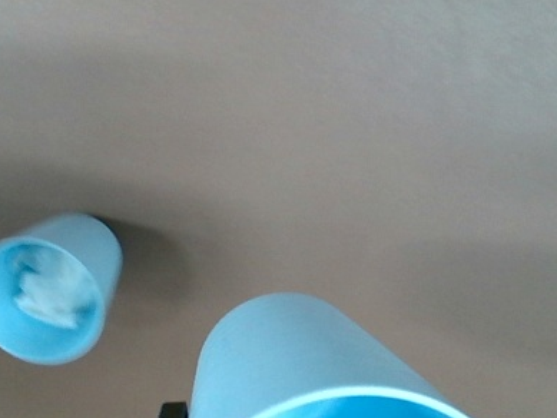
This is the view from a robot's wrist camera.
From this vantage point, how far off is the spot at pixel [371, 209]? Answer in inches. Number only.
14.5
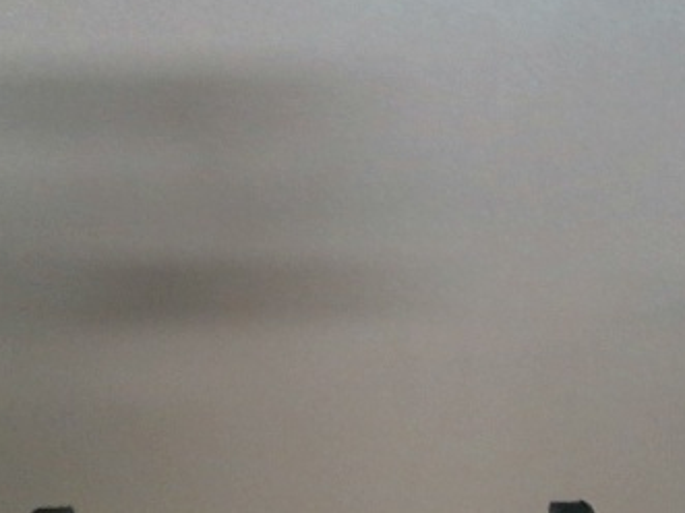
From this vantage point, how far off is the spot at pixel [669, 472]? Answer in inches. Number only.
17.3
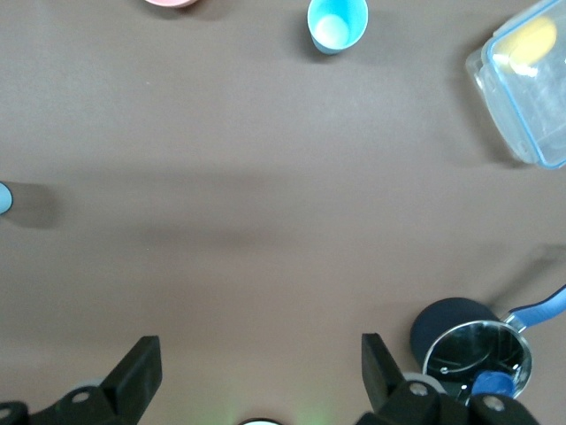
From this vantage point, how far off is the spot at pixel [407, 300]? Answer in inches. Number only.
23.8
